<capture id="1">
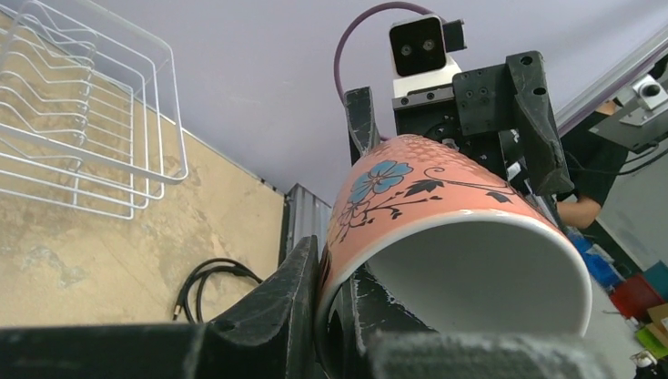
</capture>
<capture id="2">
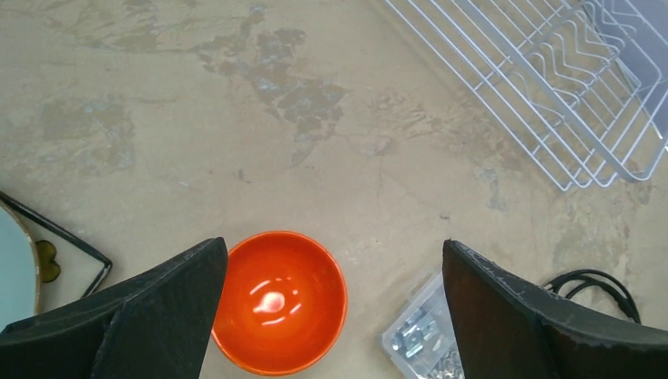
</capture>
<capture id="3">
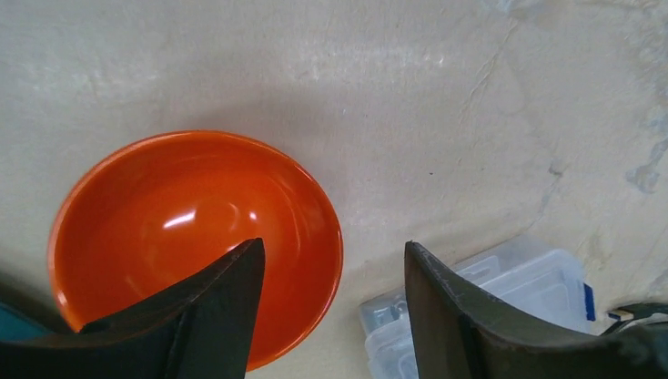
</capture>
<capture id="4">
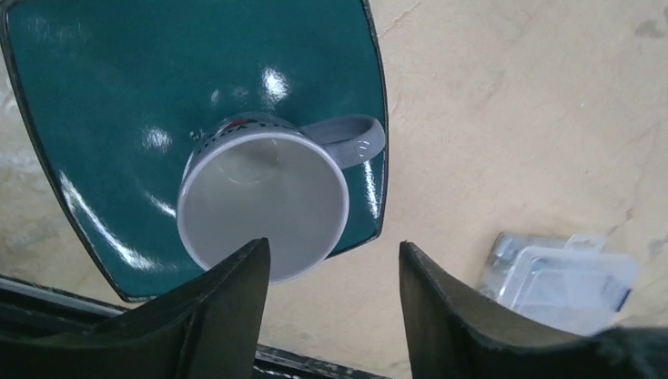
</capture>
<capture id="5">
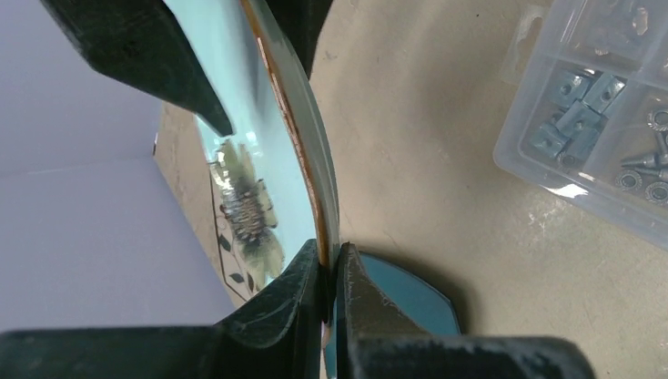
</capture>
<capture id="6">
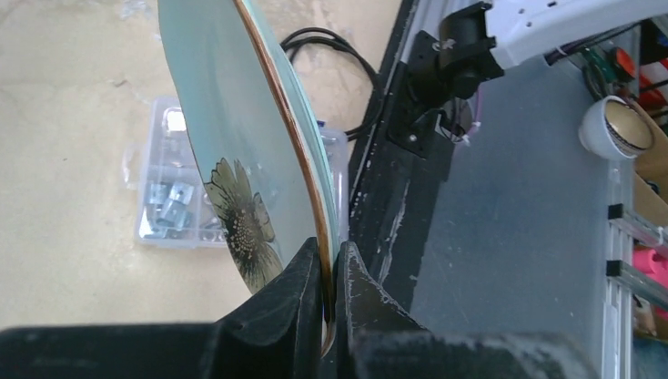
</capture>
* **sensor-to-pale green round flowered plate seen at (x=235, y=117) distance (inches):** 6.6
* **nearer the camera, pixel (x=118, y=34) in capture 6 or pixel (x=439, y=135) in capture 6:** pixel (x=118, y=34) in capture 6
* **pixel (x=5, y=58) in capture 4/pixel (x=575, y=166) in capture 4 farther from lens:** pixel (x=575, y=166) in capture 4
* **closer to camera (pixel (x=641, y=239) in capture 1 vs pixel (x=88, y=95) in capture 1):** pixel (x=88, y=95) in capture 1
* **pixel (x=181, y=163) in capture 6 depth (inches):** 15.4
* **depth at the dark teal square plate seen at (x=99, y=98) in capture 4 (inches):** 7.8
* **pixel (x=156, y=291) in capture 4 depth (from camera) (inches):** 9.6
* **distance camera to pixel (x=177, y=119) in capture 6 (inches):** 15.2
